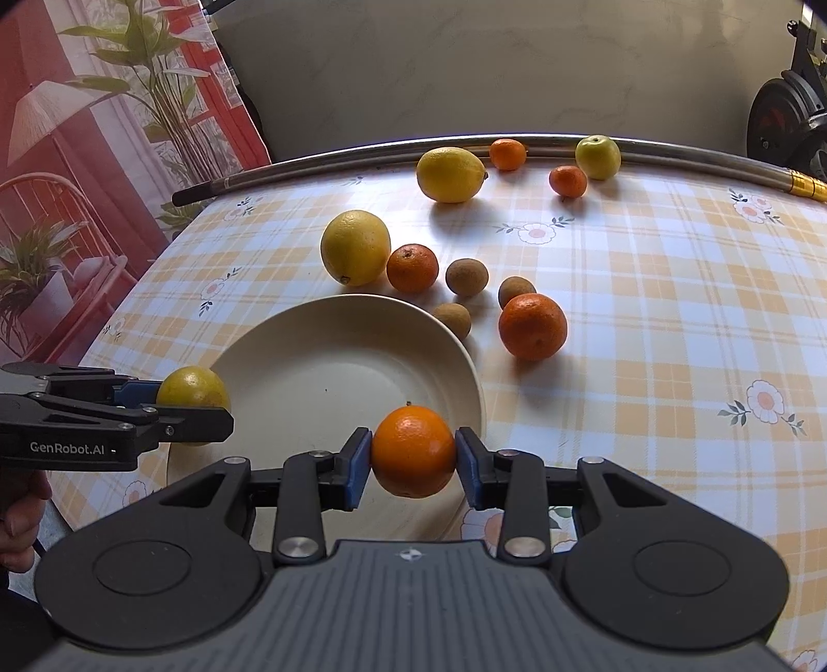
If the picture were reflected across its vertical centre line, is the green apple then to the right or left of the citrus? left
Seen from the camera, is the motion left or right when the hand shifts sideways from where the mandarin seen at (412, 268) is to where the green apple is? right
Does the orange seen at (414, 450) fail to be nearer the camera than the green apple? no
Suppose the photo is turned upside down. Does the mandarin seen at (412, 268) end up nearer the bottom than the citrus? yes
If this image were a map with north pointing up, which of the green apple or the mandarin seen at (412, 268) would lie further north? the green apple
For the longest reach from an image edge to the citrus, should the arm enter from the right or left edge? right
